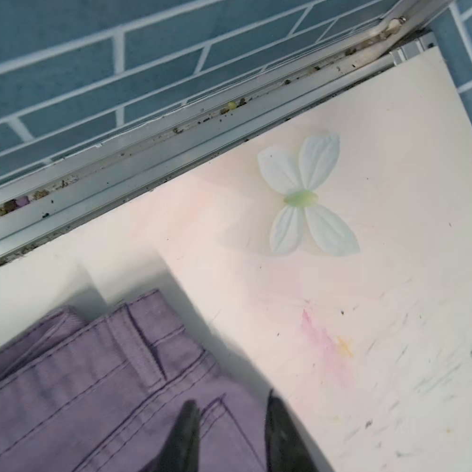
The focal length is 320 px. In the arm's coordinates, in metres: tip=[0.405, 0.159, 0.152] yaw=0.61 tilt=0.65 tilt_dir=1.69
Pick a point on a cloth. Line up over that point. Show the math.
Cloth: pixel (62, 412)
Spot straight below the gripper: (169, 313)
Offset right in the picture ≈ -0.066 m
Offset up in the picture ≈ -0.055 m
Picture right, in the arm's axes = (cos(yaw), sin(yaw)) = (cos(0.61), sin(0.61)) = (0.820, 0.573)
Picture up, in the arm's axes = (-sin(yaw), cos(yaw)) = (-0.573, 0.820)
Move = offset right × picture right + offset up × picture up = -0.066 × (0.820, 0.573) + (-0.055) × (-0.573, 0.820) = (-0.023, -0.083) m
Goal = tip + move = (0.405, 0.159) + (-0.023, -0.083) = (0.382, 0.076) m
Length of the move = √((-0.023)² + (-0.083)²) = 0.086 m
Lined up before the move (within 0.02 m)? 0.086 ≥ 0.02, so no
